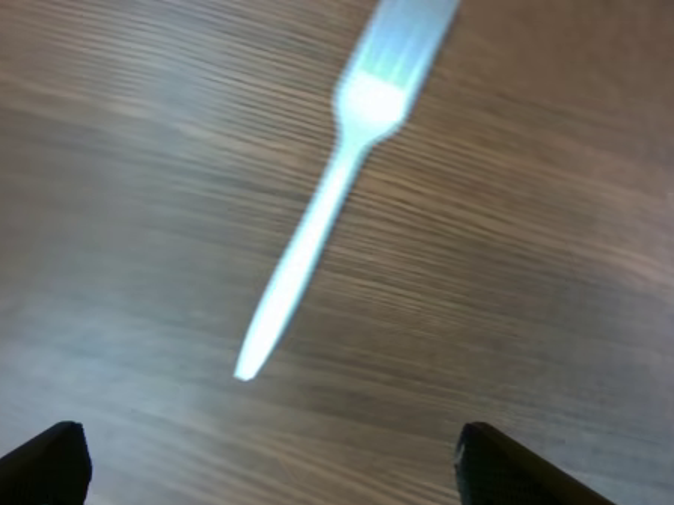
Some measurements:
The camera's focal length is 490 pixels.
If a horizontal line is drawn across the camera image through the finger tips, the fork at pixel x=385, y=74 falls above it.
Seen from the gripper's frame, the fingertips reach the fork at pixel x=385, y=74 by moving 43 millimetres to the right, 58 millimetres up and 136 millimetres forward.
